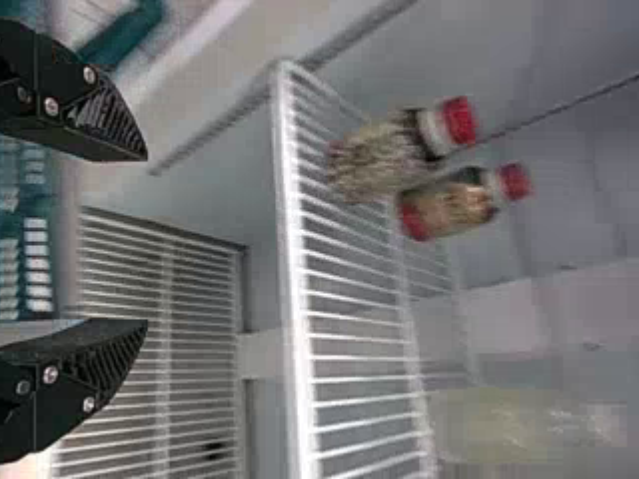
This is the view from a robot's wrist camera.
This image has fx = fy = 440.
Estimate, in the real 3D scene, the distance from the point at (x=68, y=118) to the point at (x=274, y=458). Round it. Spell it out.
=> Eighty centimetres
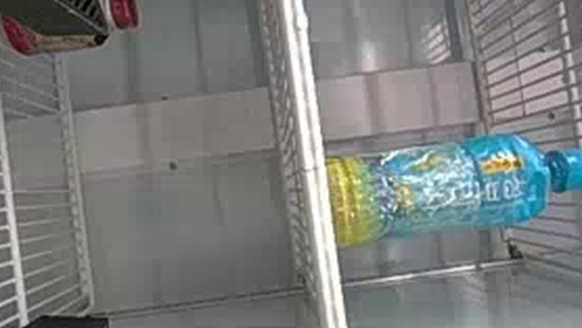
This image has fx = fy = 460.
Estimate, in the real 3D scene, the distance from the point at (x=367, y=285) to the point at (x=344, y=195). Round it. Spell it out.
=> Thirty centimetres
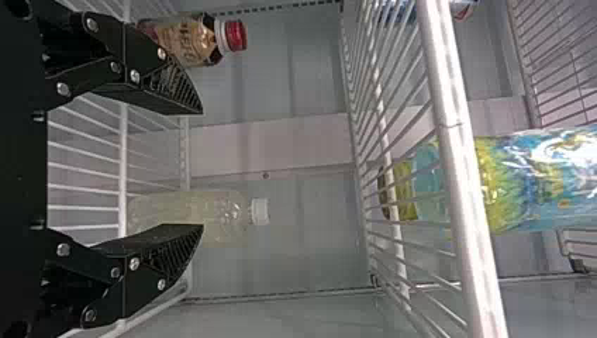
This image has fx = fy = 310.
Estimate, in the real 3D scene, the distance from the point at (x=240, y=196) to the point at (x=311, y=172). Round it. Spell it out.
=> Eighteen centimetres
